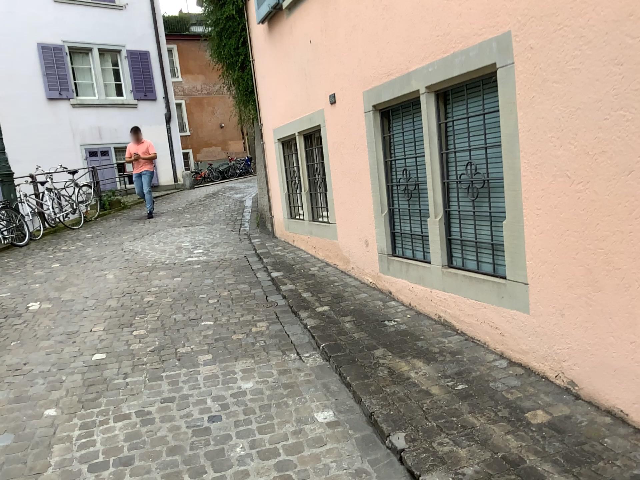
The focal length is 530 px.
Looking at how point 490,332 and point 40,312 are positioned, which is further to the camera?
point 40,312

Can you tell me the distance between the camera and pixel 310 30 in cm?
477

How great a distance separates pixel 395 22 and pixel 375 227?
1.48m

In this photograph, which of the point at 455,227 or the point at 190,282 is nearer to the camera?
the point at 455,227

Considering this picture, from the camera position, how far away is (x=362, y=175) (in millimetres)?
4195

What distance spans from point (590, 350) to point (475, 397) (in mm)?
551

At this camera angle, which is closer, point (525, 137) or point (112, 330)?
point (525, 137)

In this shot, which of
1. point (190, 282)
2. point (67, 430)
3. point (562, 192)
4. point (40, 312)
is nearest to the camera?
point (562, 192)

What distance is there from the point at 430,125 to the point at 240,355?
1850mm

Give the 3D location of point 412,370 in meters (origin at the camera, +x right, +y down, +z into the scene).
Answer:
(0.52, 0.69, 2.81)

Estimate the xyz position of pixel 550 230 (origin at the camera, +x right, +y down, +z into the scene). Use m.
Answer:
(1.10, -0.05, 2.48)

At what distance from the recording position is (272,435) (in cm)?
243

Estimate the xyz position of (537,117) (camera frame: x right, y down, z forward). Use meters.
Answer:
(1.02, -0.56, 2.43)

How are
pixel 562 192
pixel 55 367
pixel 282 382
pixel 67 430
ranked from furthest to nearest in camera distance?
pixel 55 367 > pixel 282 382 > pixel 67 430 > pixel 562 192

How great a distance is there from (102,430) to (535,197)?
7.72 feet

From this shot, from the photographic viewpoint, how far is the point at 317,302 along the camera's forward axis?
400cm

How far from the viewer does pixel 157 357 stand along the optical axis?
334 centimetres

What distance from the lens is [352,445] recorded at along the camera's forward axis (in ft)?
7.62

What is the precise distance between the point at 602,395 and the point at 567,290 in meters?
0.48

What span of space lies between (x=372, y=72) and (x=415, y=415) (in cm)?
242

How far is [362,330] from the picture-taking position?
11.1 ft

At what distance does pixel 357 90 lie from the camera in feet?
13.3

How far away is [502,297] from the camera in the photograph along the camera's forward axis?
289cm
